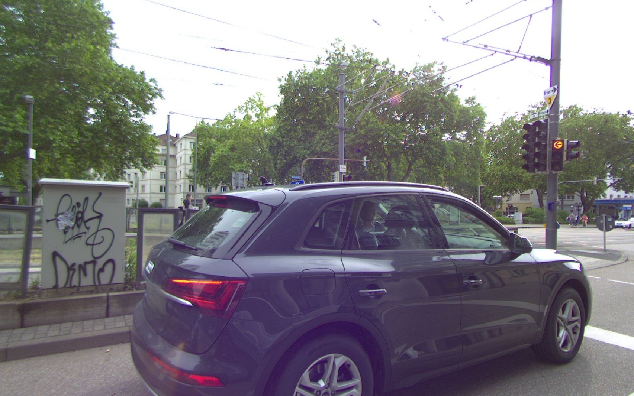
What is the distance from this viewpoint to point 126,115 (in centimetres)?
3515

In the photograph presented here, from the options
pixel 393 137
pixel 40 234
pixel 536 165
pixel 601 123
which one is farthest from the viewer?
pixel 601 123

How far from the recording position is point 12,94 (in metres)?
22.4

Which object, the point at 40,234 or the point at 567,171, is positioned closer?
the point at 40,234

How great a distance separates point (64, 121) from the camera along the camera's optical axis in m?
25.3

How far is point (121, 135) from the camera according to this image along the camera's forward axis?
3039 centimetres

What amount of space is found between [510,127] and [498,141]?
4.12m

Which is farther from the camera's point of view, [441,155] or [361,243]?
[441,155]

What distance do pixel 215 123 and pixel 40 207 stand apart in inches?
2672

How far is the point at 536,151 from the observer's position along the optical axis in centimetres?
1006

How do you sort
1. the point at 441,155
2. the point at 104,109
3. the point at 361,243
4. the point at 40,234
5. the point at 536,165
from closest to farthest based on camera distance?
the point at 361,243, the point at 40,234, the point at 536,165, the point at 104,109, the point at 441,155

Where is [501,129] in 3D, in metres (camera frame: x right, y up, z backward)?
(38.06, 13.50, -76.71)

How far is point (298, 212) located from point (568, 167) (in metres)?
73.3

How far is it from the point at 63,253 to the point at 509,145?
81790 mm

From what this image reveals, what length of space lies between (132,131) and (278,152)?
56.8ft

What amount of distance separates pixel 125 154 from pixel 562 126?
6566 cm

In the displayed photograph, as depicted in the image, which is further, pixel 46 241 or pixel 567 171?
pixel 567 171

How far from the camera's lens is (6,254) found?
28.5ft

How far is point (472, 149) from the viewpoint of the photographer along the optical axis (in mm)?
42911

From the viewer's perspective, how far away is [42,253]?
3838 millimetres

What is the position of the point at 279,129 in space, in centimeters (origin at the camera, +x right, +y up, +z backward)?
(-469, 812, -4529)

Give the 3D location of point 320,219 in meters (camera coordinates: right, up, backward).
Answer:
(0.02, -0.13, -2.26)

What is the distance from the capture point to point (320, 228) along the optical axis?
251 cm
